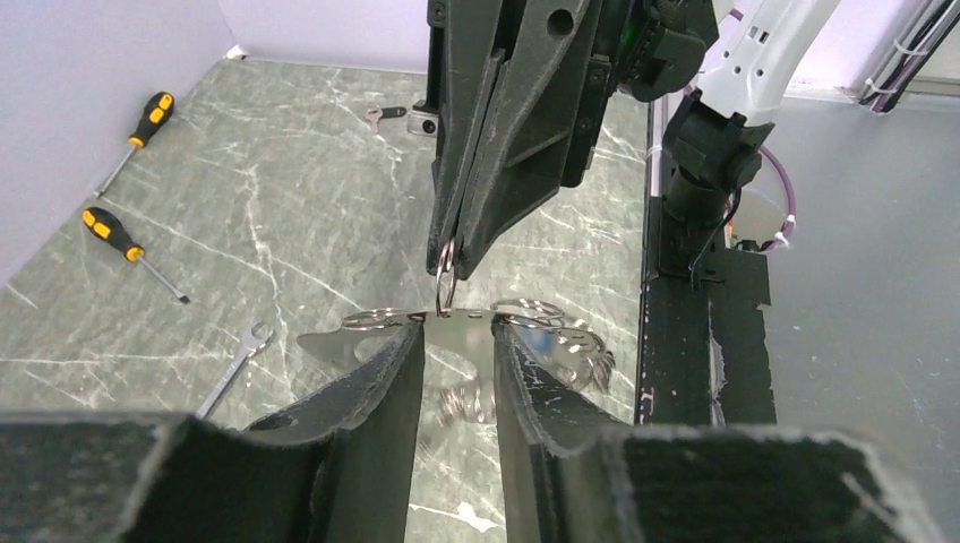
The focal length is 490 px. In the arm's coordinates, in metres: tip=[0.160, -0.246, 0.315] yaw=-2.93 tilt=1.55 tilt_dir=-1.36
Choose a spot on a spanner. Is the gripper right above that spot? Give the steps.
Spanner: pixel (251, 344)
Where the gripper would land: (494, 528)
Offset right in the picture ≈ -0.243 m
Offset up in the picture ≈ 0.166 m
Picture right, in the arm's axes = (cos(yaw), sin(yaw)) = (cos(-2.93), sin(-2.93)) = (-0.978, -0.210)
Picture up, in the arm's axes = (-sin(yaw), cos(yaw)) = (0.210, -0.978)
Move = offset right × picture right + offset up × picture up = -0.243 × (-0.978, -0.210) + 0.166 × (0.210, -0.978) = (0.273, -0.111) m
New position = tip + move = (0.160, -0.246) + (0.273, -0.111) = (0.433, -0.357) m
Distance to move = √(0.273² + (-0.111)²) = 0.295 m
Lined up (within 0.02 m)? 0.295 ≥ 0.02, so no
